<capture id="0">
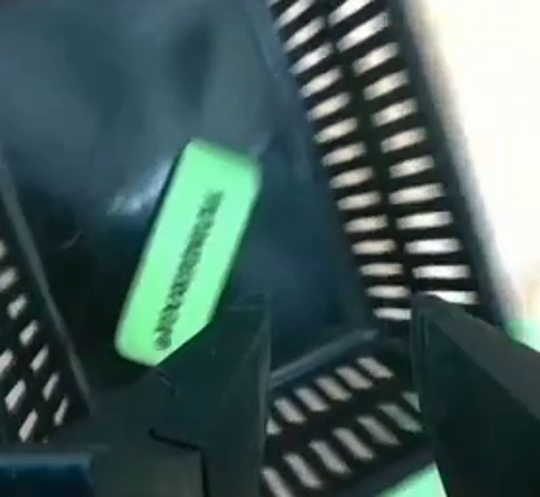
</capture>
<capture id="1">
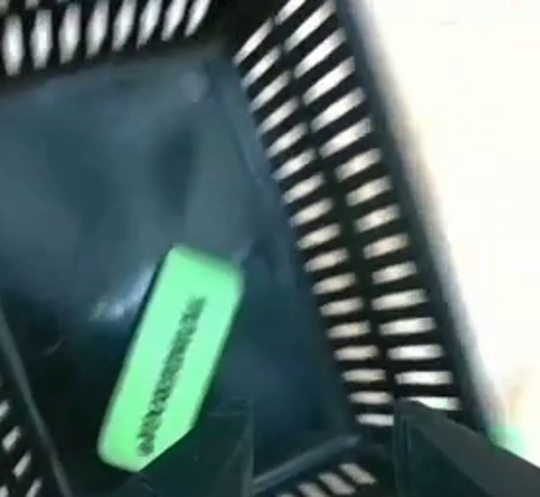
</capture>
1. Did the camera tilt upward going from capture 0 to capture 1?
yes
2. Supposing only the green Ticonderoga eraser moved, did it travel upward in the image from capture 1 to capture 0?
yes
